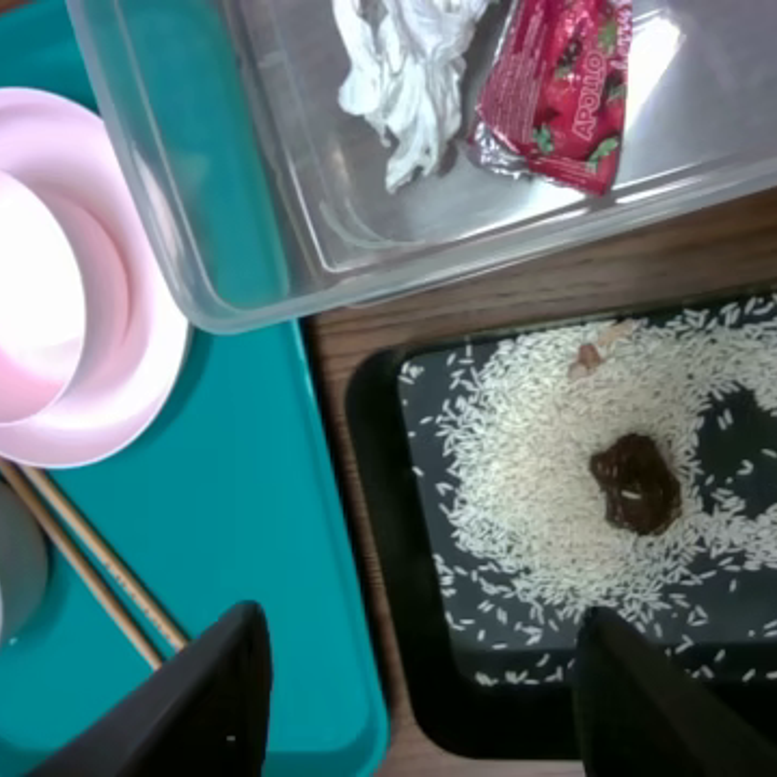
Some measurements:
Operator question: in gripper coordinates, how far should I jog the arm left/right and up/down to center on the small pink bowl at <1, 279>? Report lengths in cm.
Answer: Left: 22.2cm, then down: 3.0cm
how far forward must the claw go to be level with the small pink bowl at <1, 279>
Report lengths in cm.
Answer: 28.3cm
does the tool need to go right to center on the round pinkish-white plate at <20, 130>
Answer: No
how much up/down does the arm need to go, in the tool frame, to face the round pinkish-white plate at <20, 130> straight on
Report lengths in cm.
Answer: Up: 4.3cm
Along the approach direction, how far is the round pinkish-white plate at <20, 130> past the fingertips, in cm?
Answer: 28.9cm
